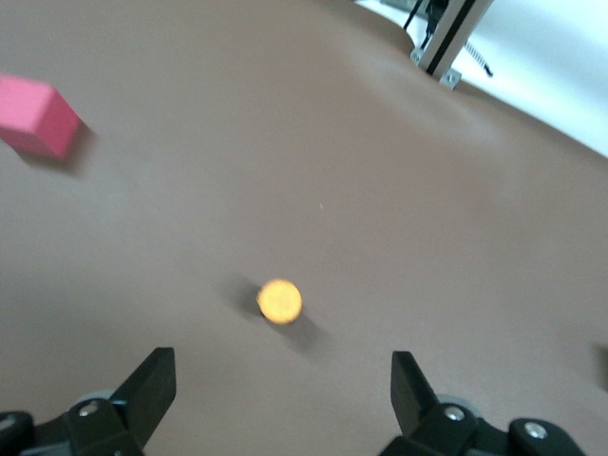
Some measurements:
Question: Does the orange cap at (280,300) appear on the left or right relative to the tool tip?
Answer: Left

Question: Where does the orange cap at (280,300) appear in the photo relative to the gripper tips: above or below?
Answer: Above

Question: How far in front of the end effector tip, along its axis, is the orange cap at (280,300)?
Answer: 167mm

